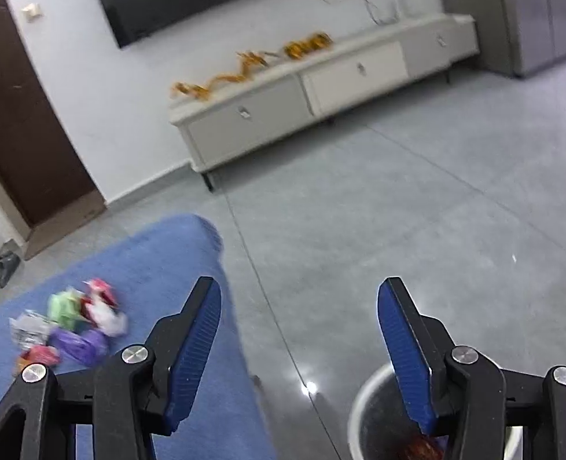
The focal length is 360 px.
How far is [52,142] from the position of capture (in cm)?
218.2

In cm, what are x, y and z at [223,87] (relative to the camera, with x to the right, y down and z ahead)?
(-30.8, -70.8, 168.1)

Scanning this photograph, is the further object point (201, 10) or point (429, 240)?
point (201, 10)

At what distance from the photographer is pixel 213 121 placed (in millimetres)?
1589

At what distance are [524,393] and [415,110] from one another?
1907mm

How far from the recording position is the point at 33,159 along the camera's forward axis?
2192 mm

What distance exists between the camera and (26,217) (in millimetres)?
2378

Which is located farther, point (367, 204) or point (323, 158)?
point (323, 158)

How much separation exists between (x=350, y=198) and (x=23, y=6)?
1.93 metres

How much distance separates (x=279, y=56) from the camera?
1.72 meters

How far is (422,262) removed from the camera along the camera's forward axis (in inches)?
38.55

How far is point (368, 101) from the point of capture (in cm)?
201.2

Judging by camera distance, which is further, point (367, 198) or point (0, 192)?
point (0, 192)

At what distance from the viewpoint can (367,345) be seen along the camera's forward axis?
84.5 cm

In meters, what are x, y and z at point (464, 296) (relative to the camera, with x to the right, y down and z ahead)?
(0.467, 0.182, 0.836)

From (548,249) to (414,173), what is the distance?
0.63 metres

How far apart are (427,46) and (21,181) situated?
3.01m

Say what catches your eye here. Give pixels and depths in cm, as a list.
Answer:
- red wrapper [419, 451]: 52.9 cm
- white trash bin [364, 442]: 45.1 cm
